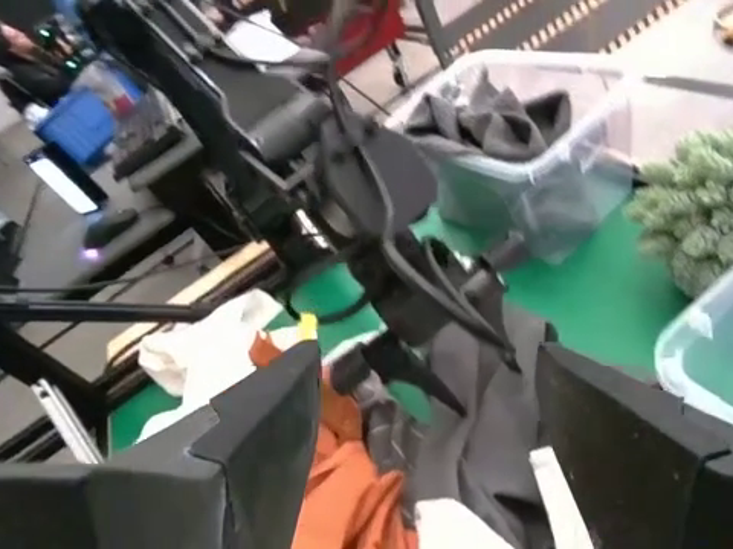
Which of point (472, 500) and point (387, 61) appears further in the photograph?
point (387, 61)

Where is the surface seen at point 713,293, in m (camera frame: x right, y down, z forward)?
(0.202, 0.011, 0.278)

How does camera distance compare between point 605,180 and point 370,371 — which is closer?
point 370,371

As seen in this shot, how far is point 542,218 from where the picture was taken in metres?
0.495

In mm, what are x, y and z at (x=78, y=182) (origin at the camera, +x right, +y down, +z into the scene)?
(-624, -201, 1092)

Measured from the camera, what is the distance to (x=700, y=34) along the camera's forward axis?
2.180 m

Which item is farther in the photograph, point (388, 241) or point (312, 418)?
point (388, 241)

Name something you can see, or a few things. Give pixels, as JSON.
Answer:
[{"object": "clear bin", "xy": [503, 138]}]

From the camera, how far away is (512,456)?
36.0cm

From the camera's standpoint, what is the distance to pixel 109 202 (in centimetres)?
110.2

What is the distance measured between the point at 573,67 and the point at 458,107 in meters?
0.131

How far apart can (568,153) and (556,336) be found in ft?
0.560

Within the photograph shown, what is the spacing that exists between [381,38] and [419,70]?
712 millimetres

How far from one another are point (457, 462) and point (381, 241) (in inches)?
6.90

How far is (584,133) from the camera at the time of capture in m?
0.452

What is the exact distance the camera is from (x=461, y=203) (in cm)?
60.1

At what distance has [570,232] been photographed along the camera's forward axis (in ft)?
1.738

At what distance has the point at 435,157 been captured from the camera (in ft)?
1.782
